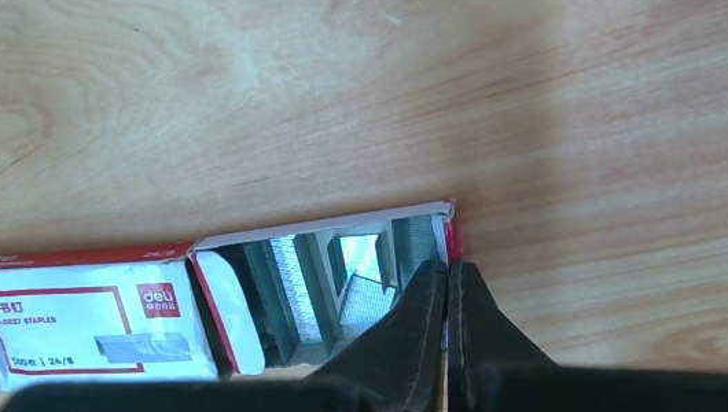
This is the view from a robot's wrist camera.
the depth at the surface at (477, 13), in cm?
Approx. 12.7 centimetres
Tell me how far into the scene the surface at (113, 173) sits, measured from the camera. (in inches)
Approx. 6.4 inches
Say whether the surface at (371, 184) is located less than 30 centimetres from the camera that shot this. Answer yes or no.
Yes
